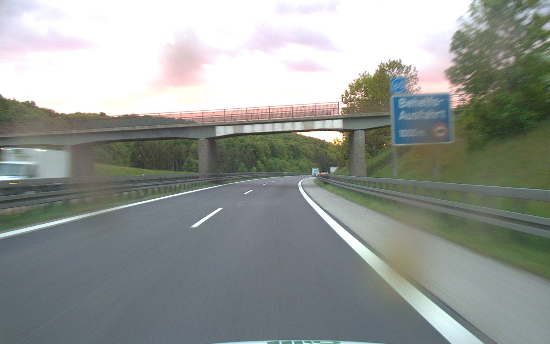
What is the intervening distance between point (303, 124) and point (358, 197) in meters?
21.5

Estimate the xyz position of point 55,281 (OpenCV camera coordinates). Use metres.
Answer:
(-3.06, 1.46, 6.33)

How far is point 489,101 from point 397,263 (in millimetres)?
21258

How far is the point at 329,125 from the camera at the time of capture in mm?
45092

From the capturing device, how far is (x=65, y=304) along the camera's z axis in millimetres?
5294

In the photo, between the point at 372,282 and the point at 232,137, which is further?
the point at 232,137

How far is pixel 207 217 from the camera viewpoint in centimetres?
1493

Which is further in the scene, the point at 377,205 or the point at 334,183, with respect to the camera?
the point at 334,183

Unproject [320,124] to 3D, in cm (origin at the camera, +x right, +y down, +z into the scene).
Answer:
(398, -414, 4516)

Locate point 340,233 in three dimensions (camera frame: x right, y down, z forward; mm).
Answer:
(1541, 1534, 11667)

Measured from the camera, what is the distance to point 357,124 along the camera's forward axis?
44.7m

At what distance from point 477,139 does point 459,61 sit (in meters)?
4.15

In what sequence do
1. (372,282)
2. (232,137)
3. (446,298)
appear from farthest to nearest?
(232,137)
(372,282)
(446,298)

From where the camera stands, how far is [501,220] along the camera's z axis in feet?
29.7

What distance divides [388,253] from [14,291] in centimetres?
616

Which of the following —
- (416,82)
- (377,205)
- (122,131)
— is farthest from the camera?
(416,82)

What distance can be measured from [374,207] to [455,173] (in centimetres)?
718

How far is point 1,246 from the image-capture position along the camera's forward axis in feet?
30.0

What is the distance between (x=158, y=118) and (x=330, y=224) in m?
36.5

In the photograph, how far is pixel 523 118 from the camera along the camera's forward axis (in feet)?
74.4

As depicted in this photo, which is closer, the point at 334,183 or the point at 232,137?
the point at 334,183

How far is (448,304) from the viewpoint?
550cm

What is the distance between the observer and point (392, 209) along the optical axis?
650 inches
